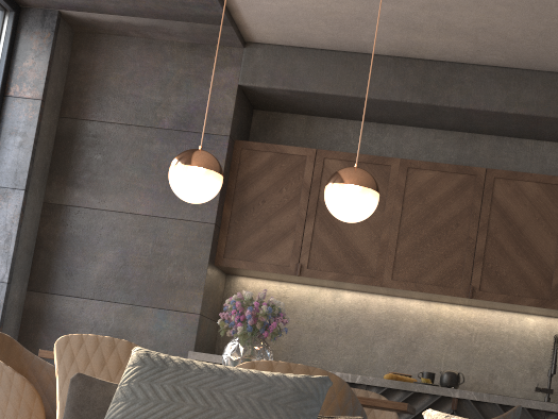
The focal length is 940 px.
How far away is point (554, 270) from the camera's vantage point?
587cm

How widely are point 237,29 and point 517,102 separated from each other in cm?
186

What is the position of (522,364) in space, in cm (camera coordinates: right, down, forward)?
(162, 102, 611)

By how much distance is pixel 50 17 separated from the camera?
21.0 feet

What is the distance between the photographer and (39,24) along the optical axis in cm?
640

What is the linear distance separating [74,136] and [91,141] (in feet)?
0.42

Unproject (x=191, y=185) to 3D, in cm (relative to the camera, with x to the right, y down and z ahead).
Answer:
(-37, -10, 412)

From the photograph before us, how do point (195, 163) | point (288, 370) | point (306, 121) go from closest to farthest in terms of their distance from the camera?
point (288, 370) → point (195, 163) → point (306, 121)

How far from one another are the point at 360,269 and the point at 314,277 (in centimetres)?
31

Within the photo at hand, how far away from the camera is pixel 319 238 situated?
6.21m

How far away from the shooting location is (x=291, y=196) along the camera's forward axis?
6.31 meters

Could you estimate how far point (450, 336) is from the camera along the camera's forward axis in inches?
246

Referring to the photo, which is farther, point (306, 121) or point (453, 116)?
point (306, 121)

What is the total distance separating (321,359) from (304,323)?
278 millimetres

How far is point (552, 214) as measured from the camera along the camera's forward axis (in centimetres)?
597

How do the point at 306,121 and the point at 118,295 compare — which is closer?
the point at 118,295

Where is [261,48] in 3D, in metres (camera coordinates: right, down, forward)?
(-0.11, -1.06, 6.44)

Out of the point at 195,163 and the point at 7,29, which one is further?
the point at 7,29

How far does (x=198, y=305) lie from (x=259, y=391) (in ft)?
12.9

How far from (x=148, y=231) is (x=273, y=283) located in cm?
94

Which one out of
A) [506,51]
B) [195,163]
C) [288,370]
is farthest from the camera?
[506,51]

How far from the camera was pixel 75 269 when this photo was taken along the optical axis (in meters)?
6.32

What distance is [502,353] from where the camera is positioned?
6.15m
